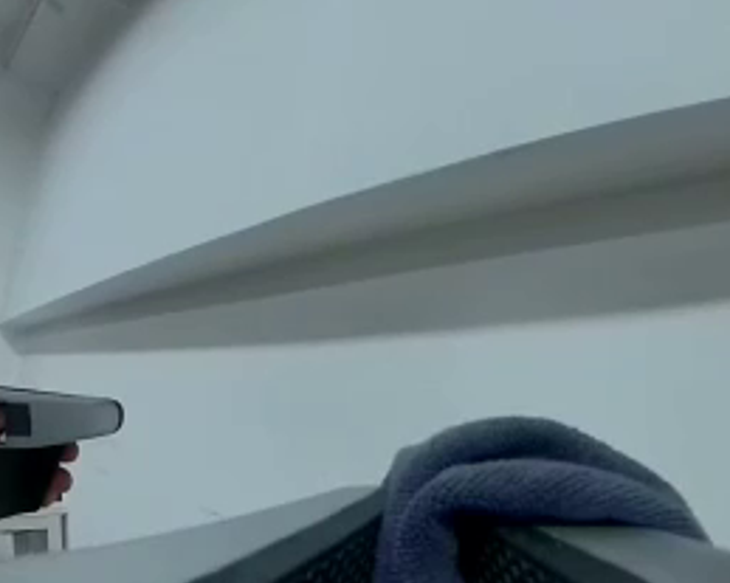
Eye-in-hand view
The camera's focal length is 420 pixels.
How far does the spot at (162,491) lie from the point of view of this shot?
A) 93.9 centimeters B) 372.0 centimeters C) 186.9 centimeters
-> A)
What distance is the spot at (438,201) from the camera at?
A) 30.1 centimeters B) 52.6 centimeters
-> B)
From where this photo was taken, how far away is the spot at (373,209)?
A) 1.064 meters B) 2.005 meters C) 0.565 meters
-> C)
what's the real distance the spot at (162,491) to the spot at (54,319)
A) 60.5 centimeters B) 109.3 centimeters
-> B)
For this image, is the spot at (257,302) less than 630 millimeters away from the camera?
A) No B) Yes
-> A)
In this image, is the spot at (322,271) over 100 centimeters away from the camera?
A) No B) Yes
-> A)
